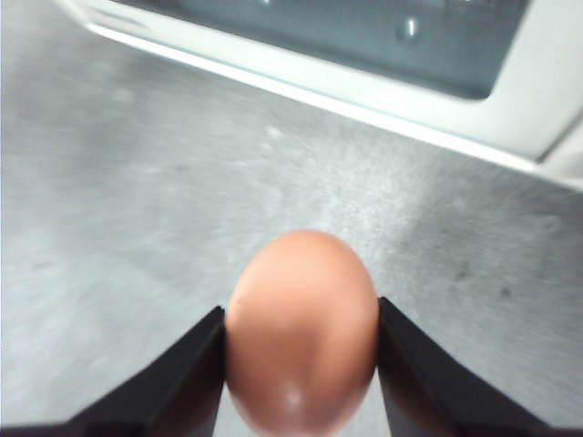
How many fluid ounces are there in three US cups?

24 US fluid ounces

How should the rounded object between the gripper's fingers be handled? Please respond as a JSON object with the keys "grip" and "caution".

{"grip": "gentle and even on both sides", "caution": "avoid squeezing or dropping it, as it may crack"}

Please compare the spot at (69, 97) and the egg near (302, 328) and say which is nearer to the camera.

egg near (302, 328)

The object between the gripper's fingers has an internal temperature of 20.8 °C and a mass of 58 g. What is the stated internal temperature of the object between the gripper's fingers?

20.8 °C

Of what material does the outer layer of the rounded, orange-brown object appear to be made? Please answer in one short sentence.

It appears to be made of eggshell.

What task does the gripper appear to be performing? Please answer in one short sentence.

The gripper appears to be grasping an egg in order to pick it up or move it.

